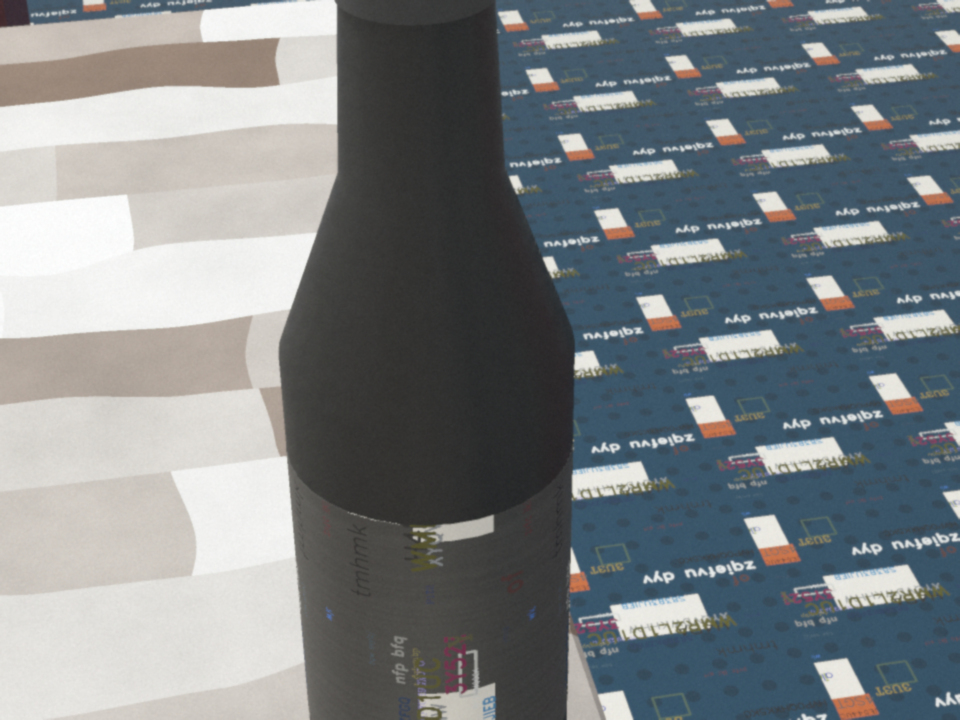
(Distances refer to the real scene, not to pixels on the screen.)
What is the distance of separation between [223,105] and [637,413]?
4.552ft

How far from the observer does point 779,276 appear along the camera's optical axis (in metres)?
2.360

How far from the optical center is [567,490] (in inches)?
15.21

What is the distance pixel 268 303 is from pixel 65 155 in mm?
143

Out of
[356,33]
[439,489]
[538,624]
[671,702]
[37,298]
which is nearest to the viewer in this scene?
[356,33]

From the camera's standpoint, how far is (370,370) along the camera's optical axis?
0.351 meters

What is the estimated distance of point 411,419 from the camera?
351 mm

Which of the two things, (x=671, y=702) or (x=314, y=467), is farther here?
(x=671, y=702)

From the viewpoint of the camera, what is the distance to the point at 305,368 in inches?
14.19

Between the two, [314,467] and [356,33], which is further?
[314,467]

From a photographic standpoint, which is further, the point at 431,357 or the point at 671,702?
the point at 671,702

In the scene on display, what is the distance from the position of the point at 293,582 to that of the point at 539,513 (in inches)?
6.51

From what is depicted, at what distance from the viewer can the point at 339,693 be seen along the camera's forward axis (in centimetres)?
40.1

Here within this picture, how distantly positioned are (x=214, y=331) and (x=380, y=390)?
0.951 ft

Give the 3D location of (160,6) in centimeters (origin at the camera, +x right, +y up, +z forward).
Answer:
(-52.8, 58.4, 307.5)

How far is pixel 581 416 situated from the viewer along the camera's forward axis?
211.6cm

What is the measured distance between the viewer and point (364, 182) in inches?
13.46

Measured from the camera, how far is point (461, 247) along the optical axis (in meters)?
0.344

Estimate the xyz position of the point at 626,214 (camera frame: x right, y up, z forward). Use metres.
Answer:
(0.196, 0.195, 2.493)

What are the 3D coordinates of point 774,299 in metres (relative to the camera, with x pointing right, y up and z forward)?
(0.366, 0.075, 2.315)

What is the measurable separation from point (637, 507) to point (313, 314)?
5.388 ft

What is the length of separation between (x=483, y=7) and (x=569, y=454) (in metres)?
0.101

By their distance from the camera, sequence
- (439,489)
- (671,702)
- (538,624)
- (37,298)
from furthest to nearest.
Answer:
(671,702) → (37,298) → (538,624) → (439,489)
